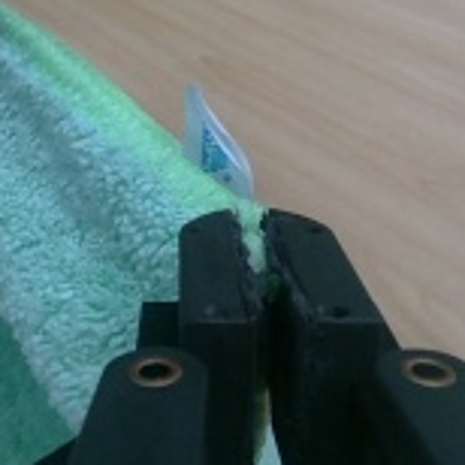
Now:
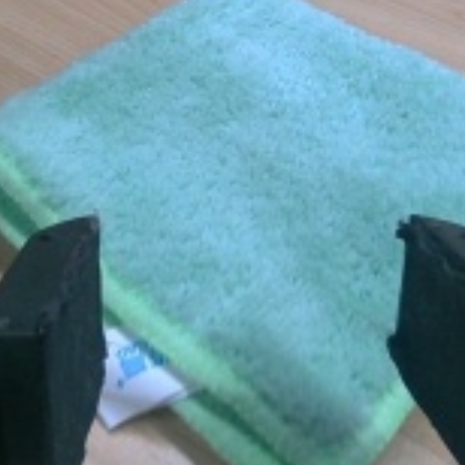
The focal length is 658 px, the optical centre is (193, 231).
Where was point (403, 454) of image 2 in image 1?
out of view
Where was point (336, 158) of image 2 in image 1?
hidden
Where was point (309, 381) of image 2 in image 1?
out of view
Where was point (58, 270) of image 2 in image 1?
on the gripper
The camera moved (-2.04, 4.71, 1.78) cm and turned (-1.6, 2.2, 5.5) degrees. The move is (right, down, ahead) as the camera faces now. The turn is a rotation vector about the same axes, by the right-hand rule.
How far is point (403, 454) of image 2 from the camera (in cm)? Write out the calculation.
In image 1: out of view, so can't triangulate
Depth ≈ 13.8 cm
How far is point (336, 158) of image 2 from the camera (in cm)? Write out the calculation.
In image 1: hidden, so can't triangulate
Depth ≈ 16.6 cm
